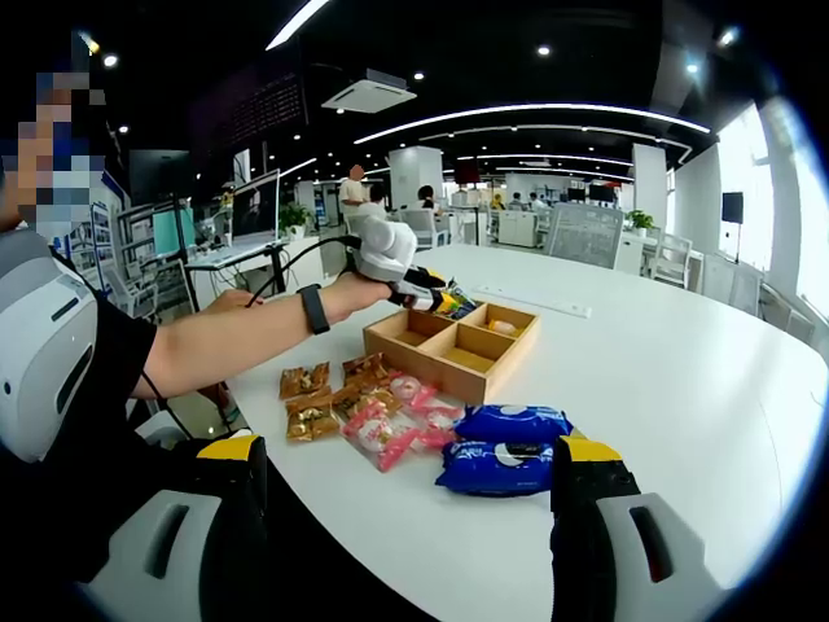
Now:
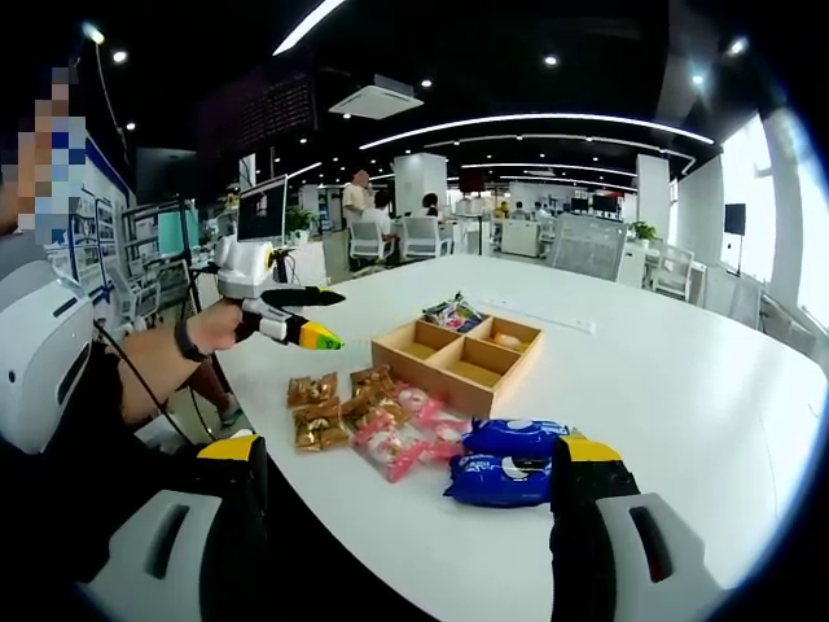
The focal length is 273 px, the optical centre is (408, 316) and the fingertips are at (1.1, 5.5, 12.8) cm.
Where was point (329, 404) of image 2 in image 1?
[321, 394]
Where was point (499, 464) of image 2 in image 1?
[492, 451]
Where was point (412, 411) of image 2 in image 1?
[404, 399]
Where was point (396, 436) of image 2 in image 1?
[387, 424]
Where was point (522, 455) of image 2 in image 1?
[516, 441]
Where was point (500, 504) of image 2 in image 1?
[495, 493]
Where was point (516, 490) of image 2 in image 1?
[510, 478]
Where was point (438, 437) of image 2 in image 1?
[430, 424]
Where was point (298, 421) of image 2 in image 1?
[290, 412]
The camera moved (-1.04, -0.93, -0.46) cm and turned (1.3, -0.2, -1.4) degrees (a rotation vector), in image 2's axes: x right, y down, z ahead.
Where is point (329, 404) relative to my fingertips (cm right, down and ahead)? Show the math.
In image 1: (321, 394)
Lens distortion: small
With the camera's turn undone = (321, 394) rotated by (-1.3, 0.2, 1.4) degrees = (320, 398)
Parallax in x = 320 - 329 = -9 px, too small to triangulate
Depth by eye ~ 31.7 cm
Right of the camera ~ -9.8 cm
Down from the camera ~ 11.0 cm
Offset = (right, down, depth) - fingertips = (-9.8, 11.0, 31.7) - (1.1, 5.5, 12.8) = (-10.9, 5.5, 18.9) cm
Between the fingers? no
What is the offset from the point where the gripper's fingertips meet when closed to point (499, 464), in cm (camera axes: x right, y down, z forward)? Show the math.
In image 1: (492, 451)
Lens distortion: too large to triangulate
Depth by eye ~ 19.6 cm
Right of the camera ~ 7.6 cm
Down from the camera ~ 12.5 cm
Offset = (right, down, depth) - fingertips = (7.6, 12.5, 19.6) - (1.1, 5.5, 12.8) = (6.5, 7.0, 6.8) cm
Between the fingers? no
